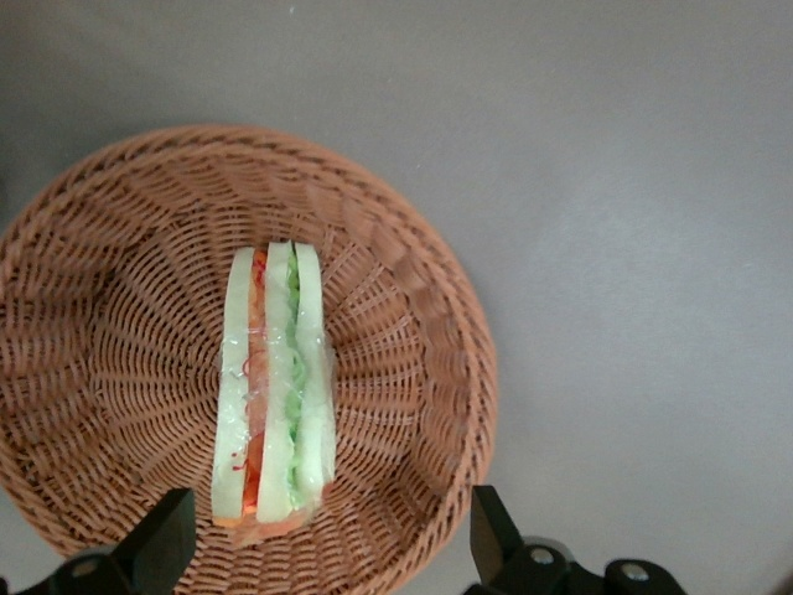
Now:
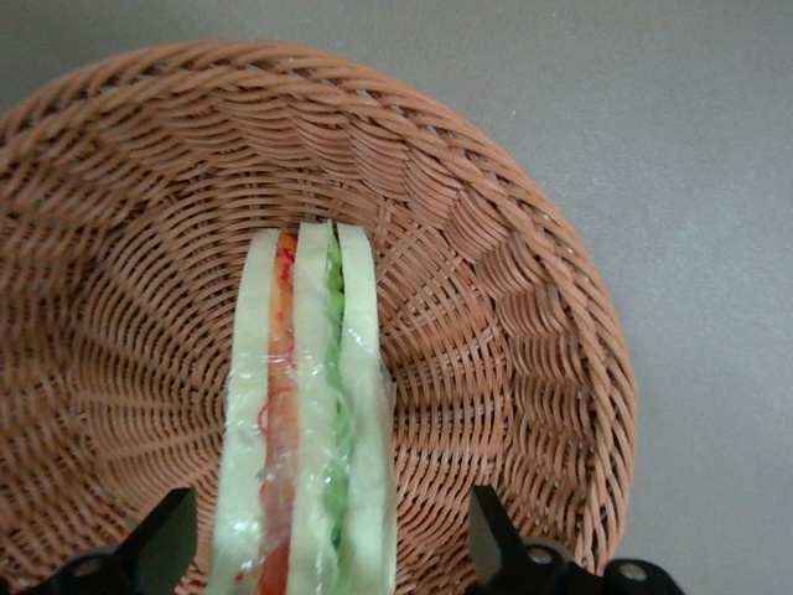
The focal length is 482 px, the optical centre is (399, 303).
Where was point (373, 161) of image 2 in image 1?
[319, 201]
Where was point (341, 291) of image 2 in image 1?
[297, 289]
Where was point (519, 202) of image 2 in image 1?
[412, 229]
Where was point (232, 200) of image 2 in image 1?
[219, 226]
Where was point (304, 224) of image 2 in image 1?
[271, 244]
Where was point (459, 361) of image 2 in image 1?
[383, 340]
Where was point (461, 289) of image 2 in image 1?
[384, 289]
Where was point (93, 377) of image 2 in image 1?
[110, 360]
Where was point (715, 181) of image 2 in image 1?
[556, 213]
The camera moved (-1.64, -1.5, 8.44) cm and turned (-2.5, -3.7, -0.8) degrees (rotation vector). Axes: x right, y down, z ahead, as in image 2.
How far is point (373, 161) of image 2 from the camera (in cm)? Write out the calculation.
Same point in image 1: (319, 201)
Lens distortion: small
Without the rotation = (319, 201) rotated by (2.5, 3.7, 0.8) degrees = (352, 179)
Disparity in x = 352 - 373 = -21 px
Pixels from centre = 352 - 399 = -47 px
Depth = (focal length * move right - pixels from centre * move ahead) / disparity = (482 * (-1.64) - (-47) * 8.44) / (-21) = (-790.48 - (-396.68)) / (-21) = -393.8 / (-21) = 18.8 cm
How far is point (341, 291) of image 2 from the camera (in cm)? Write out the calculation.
Same point in image 1: (297, 289)
Lens distortion: small
Without the rotation = (297, 289) rotated by (2.5, 3.7, 0.8) degrees = (329, 267)
Disparity in y = 267 - 291 = -24 px
Pixels from centre = 267 - 303 = -36 px
Depth = (focal length * move down - pixels from centre * move ahead) / disparity = (482 * (-1.5) - (-36) * 8.44) / (-24) = (-723 - (-303.84)) / (-24) = -419.16 / (-24) = 17.5 cm
